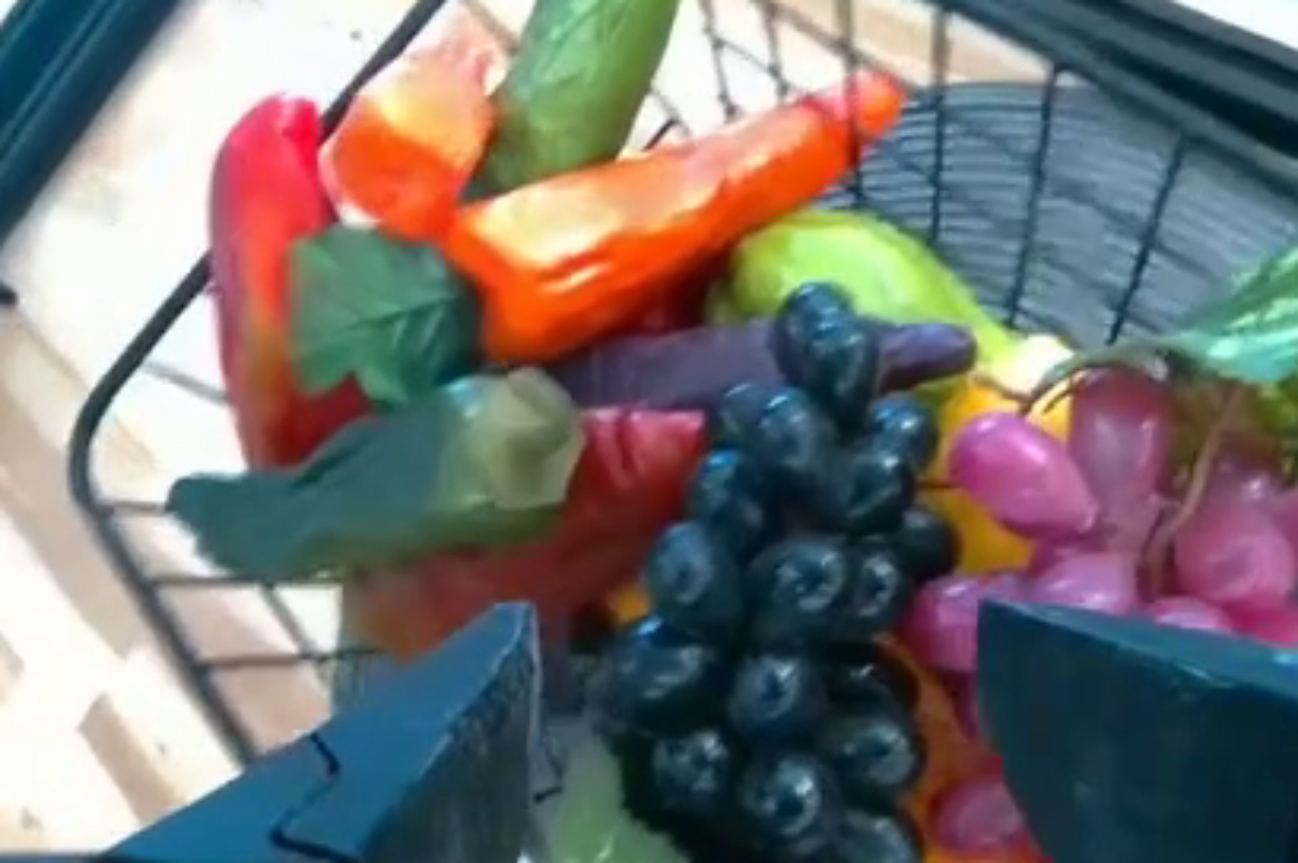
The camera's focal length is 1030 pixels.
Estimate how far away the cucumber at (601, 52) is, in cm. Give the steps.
Physical span: about 3.3 cm
Endpoints: (528, 23), (652, 73)
Span in the image = sqrt((652 - 528)^2 + (73 - 23)^2) = 134 px
Distance from the camera = focal length * physical span / span in the image = 1030 * 3.3 / 134 = 25.4 cm
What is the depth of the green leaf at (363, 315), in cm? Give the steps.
Physical span: about 4.1 cm
Endpoints: (293, 315), (477, 315)
Span in the image = 477 - 293 = 184 px
Distance from the camera = focal length * physical span / span in the image = 1030 * 4.1 / 184 = 23.0 cm
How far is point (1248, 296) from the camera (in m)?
0.172
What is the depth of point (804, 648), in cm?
18.1
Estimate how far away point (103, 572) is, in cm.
42.2
